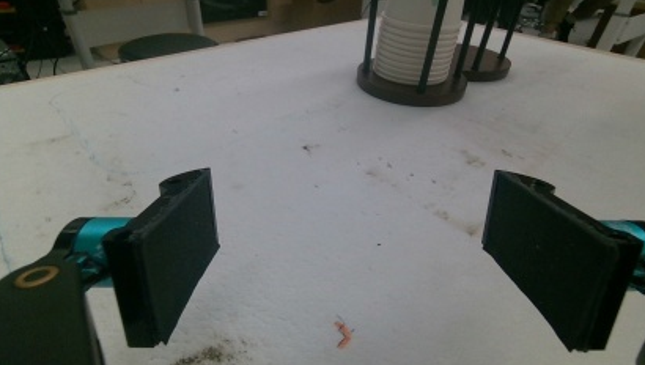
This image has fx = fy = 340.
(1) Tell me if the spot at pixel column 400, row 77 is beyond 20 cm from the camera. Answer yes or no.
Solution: yes
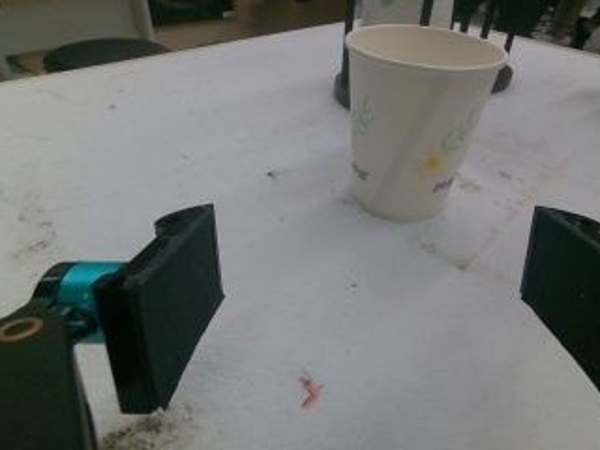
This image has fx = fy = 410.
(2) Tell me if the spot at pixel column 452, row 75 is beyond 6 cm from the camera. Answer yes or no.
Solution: yes
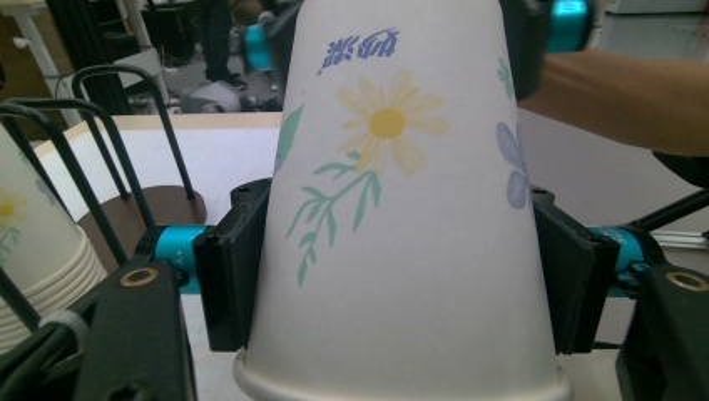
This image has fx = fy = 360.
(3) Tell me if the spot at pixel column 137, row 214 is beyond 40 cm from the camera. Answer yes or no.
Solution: no
